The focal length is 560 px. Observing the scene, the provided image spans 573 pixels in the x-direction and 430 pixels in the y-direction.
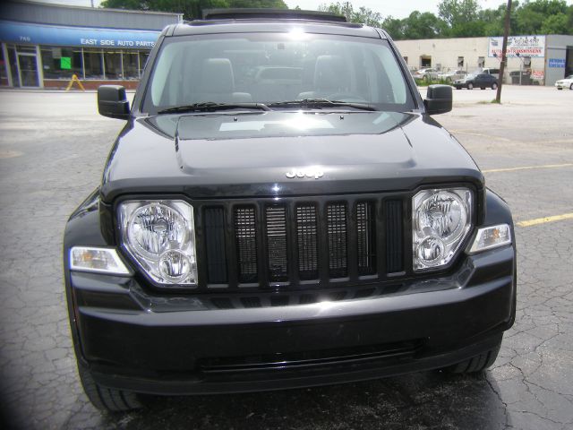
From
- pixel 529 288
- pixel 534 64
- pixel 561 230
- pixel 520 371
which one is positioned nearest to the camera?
pixel 520 371

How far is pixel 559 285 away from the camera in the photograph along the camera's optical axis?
14.1ft

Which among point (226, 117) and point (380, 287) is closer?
point (380, 287)

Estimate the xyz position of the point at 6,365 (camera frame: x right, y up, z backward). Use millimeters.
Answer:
(-1598, -856, -3172)

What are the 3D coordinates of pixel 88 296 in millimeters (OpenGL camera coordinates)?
(-780, -322, -2186)

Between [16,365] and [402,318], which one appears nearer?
[402,318]

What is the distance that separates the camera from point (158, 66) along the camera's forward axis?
3.68 meters

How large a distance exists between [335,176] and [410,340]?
2.45ft

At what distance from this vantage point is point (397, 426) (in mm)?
2580

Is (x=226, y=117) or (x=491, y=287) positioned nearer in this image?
(x=491, y=287)

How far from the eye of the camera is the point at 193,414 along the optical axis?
2689 millimetres

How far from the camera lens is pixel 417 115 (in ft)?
11.0

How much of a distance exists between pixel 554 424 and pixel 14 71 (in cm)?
4311

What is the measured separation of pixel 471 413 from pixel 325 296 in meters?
1.05

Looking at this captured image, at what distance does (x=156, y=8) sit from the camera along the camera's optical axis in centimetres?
7975

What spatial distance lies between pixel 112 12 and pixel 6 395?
146ft

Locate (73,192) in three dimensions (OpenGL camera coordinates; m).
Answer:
(-2.92, 0.31, -7.64)

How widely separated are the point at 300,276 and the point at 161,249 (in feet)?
1.91

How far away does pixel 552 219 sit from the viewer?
6.14m

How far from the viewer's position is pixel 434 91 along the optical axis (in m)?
3.86

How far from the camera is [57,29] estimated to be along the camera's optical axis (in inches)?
1565

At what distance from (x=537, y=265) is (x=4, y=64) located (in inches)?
1632

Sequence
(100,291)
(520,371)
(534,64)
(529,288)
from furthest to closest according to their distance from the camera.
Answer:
(534,64), (529,288), (520,371), (100,291)
